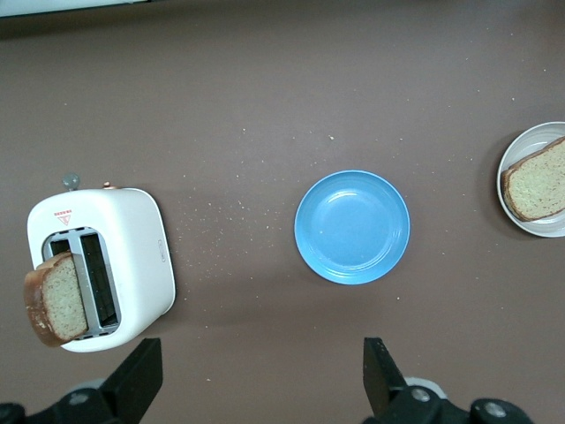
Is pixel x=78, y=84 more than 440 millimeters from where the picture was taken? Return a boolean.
True
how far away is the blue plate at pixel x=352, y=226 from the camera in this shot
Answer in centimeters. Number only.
60.3
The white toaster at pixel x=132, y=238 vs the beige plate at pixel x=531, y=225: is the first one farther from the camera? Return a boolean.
False
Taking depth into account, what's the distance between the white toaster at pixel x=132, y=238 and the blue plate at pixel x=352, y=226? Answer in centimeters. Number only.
35.6
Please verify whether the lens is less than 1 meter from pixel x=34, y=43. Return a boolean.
True
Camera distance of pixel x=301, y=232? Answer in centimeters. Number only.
59.6
